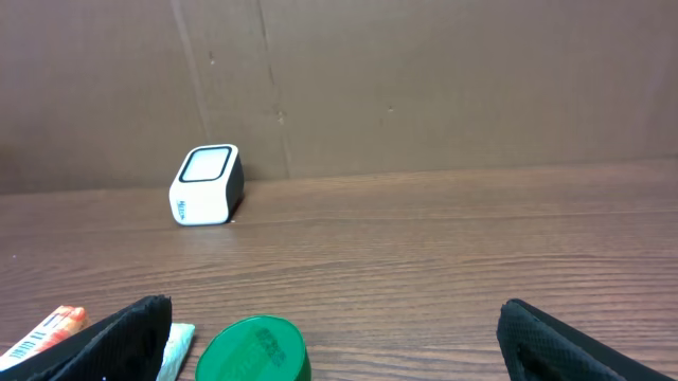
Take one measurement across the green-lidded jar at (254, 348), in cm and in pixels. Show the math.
Physical size ≈ 6.2 cm
Opposite edges: (208, 348), (305, 348)
Size in the image = 305 - 208 = 97 px
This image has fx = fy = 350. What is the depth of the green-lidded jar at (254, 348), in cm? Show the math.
Distance = focal length × physical size / size in the image = 350 × 6.2 / 97 = 22.4 cm
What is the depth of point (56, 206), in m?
0.651
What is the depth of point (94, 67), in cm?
60.8
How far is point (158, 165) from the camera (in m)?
0.678
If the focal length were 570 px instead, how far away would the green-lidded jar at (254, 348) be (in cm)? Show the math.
Distance = focal length × physical size / size in the image = 570 × 6.2 / 97 = 36.4 cm
